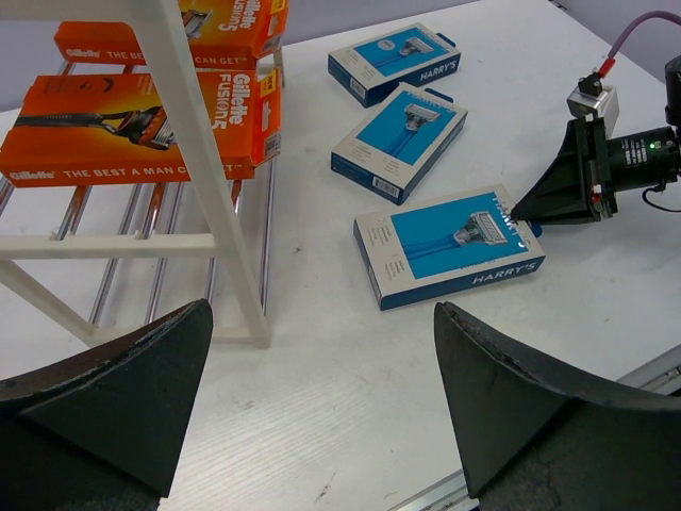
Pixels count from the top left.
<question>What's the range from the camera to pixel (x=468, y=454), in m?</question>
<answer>0.111 m.</answer>
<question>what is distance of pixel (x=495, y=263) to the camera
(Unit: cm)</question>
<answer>46.2 cm.</answer>
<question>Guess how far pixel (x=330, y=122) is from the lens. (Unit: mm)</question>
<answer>634 mm.</answer>
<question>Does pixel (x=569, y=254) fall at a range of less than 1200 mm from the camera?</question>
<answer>Yes.</answer>
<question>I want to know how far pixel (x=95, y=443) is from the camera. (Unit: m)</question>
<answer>0.078 m.</answer>
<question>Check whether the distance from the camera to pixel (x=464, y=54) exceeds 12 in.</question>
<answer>Yes.</answer>
